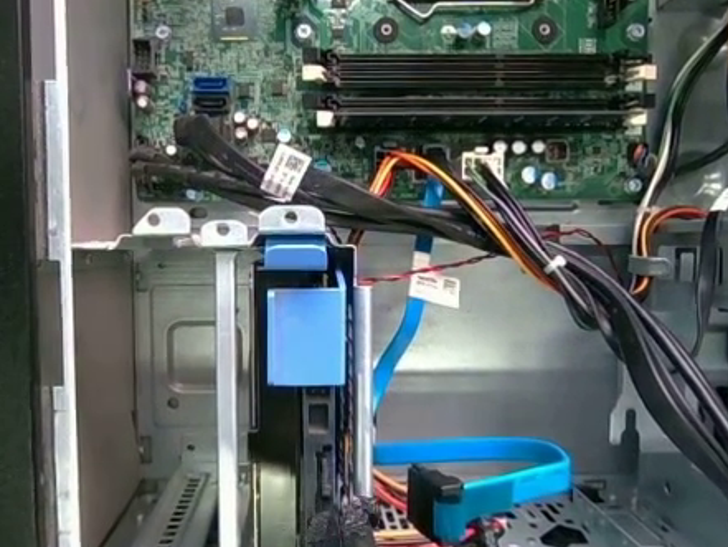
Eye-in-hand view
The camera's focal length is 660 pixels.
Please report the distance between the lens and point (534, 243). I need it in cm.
~26.5 centimetres.

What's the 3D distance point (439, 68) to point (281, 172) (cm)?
~11.0 centimetres.

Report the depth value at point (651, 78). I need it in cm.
~30.6 centimetres.

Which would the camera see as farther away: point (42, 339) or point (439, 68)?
Point (439, 68).

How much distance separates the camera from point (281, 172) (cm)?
~23.9 centimetres.

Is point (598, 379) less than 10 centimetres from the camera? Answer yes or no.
No.

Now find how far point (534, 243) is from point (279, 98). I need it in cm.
~13.3 centimetres.

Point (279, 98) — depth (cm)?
~30.6 centimetres.

